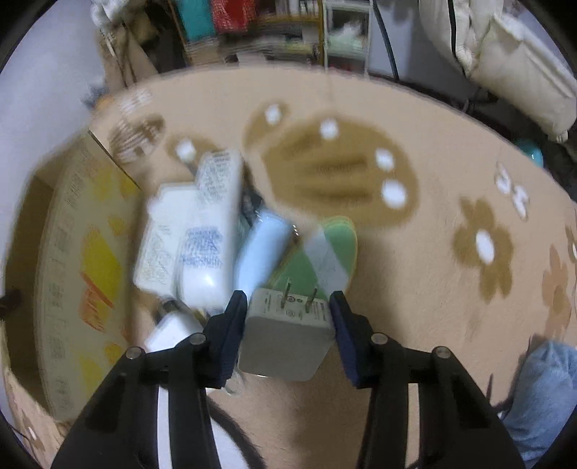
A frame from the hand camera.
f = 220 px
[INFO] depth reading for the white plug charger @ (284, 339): 100 millimeters.
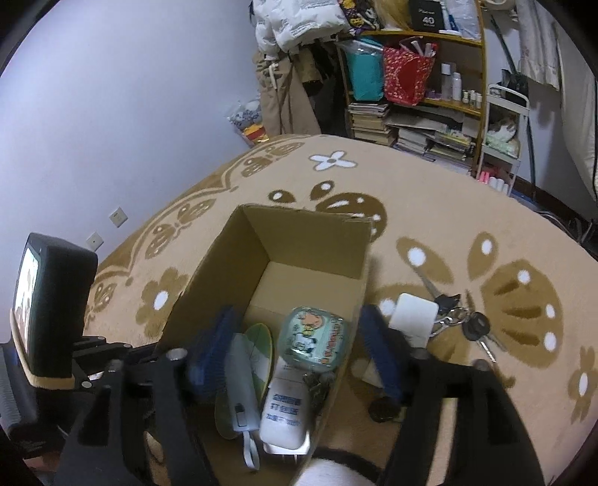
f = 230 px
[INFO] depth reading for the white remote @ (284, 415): 158 millimeters.
